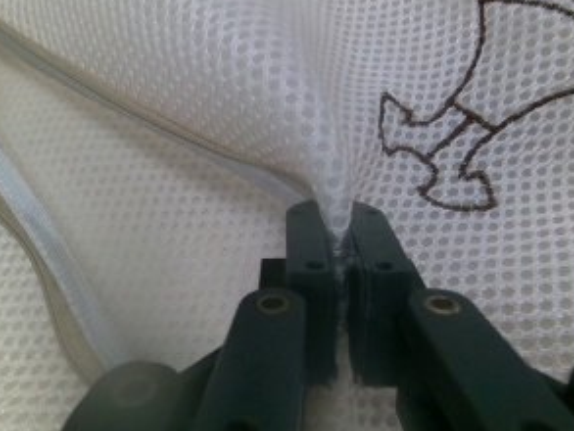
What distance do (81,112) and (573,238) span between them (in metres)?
0.145

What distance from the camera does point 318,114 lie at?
0.299 ft

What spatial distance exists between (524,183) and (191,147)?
93mm

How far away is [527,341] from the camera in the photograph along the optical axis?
94mm

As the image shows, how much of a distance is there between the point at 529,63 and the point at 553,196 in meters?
0.041

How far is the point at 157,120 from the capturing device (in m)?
0.121

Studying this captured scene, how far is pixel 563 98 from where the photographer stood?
0.389 ft

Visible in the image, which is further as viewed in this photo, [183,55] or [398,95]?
[398,95]

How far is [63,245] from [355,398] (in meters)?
0.079

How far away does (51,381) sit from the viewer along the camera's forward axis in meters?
0.091

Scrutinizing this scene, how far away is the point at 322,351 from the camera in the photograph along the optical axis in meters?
0.078

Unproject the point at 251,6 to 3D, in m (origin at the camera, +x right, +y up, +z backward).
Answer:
(-0.008, 0.047, -0.096)

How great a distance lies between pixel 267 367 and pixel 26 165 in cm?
10.6

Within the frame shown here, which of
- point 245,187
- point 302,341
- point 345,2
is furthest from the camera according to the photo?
point 345,2

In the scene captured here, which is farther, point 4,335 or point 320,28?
point 320,28

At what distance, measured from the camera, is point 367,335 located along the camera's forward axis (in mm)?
77

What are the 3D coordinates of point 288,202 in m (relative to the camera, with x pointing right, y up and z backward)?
(0.001, 0.003, -0.107)

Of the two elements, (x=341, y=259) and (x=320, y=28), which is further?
(x=320, y=28)

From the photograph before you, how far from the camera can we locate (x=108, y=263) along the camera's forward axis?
0.105m

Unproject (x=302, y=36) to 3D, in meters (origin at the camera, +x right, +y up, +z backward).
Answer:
(0.004, 0.046, -0.109)

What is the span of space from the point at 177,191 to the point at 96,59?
4.9 centimetres

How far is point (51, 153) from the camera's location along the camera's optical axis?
126mm

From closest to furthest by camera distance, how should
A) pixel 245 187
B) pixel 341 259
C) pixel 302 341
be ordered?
pixel 302 341 < pixel 341 259 < pixel 245 187
